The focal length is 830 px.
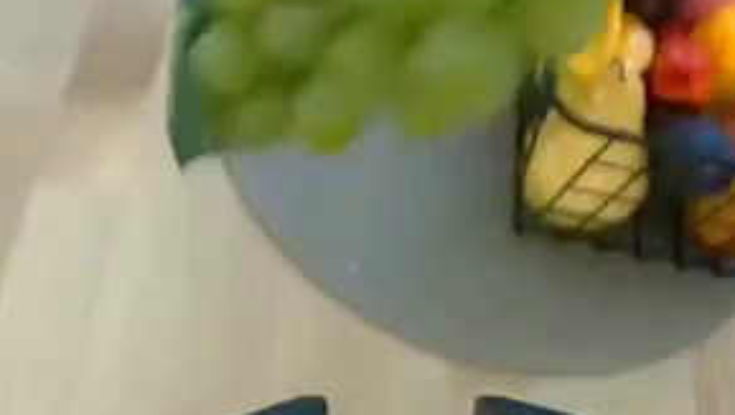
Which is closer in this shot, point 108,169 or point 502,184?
point 108,169

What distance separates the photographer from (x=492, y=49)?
0.593 ft

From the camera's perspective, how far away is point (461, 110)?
0.188 meters

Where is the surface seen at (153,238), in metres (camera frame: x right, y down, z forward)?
(-0.117, 0.017, 0.445)

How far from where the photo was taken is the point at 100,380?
1.297 ft

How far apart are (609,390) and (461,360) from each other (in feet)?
0.280

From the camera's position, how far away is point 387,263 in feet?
1.523

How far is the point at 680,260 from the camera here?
0.505 meters

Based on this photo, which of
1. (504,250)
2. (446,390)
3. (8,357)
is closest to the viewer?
(8,357)

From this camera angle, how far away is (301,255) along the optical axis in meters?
0.456

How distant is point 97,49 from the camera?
508mm

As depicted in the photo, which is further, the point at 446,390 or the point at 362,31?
the point at 446,390

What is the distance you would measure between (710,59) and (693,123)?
0.173 ft

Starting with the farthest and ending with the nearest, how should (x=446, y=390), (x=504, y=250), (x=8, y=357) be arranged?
(x=504, y=250) > (x=446, y=390) > (x=8, y=357)

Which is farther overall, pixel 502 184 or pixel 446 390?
pixel 502 184

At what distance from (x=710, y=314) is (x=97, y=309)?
35.1 cm

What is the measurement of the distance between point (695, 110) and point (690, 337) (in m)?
0.130

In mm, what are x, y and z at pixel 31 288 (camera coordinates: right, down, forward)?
(-173, 42, 414)

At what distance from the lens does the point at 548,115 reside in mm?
462

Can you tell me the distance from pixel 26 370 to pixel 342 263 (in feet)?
0.571

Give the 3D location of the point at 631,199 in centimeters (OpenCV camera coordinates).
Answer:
(14.4, -0.3, 45.9)

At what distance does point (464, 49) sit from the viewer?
18.0 cm

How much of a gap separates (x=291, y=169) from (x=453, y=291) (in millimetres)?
118
